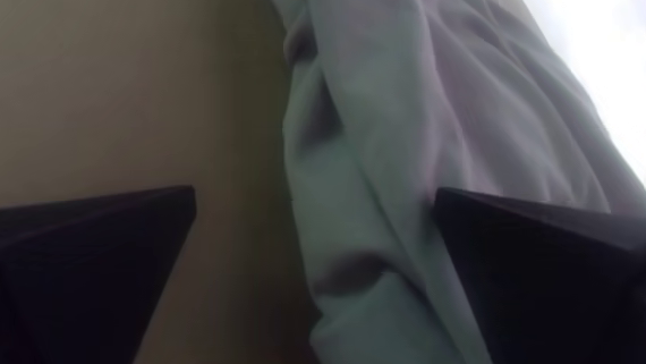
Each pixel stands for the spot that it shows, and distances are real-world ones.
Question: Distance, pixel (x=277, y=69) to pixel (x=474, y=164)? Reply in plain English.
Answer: The distance separating pixel (x=277, y=69) and pixel (x=474, y=164) is roughly 9.7cm.

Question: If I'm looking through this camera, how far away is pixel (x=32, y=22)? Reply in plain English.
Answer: From the lens, pixel (x=32, y=22) is about 11.7cm away.

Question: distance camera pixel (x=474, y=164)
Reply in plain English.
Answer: Relative to the camera, pixel (x=474, y=164) sits at a depth of 12.9cm.

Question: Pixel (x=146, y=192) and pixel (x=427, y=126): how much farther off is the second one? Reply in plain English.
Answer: Pixel (x=427, y=126) sits deeper in the scene than pixel (x=146, y=192), by 2.2cm.

